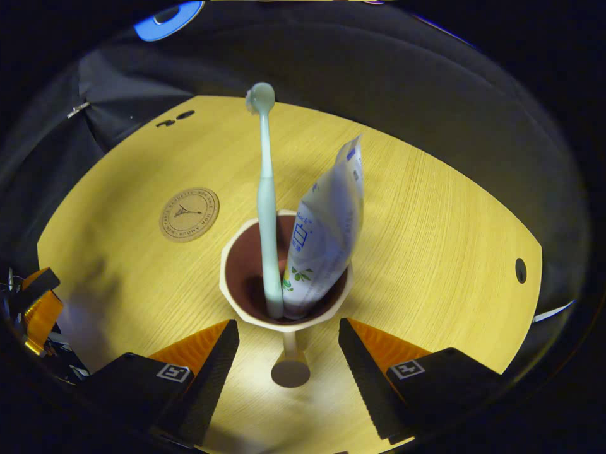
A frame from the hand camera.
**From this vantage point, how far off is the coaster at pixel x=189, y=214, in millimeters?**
238

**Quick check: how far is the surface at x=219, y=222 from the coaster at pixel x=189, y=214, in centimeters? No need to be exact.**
5

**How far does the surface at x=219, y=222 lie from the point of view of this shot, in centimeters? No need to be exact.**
23

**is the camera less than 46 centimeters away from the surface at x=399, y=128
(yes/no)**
yes

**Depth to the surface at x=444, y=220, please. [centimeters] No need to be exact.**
25

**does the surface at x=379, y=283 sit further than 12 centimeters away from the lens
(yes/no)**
yes

